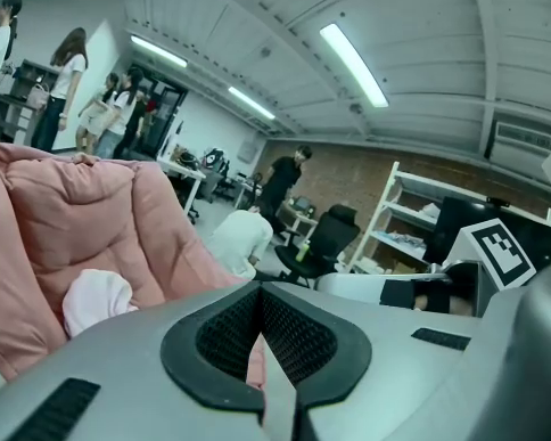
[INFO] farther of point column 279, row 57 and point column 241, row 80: Point column 241, row 80.
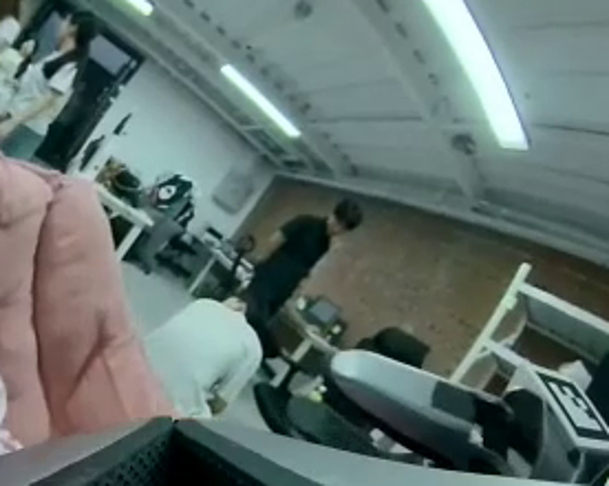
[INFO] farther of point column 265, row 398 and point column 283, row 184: Point column 283, row 184.
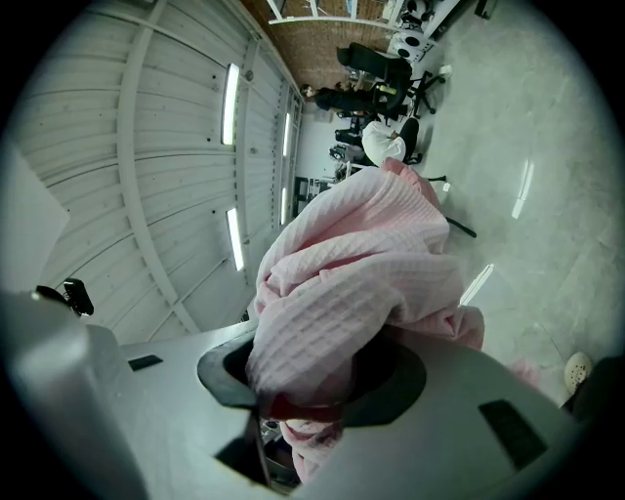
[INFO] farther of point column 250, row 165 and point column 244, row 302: Point column 244, row 302.
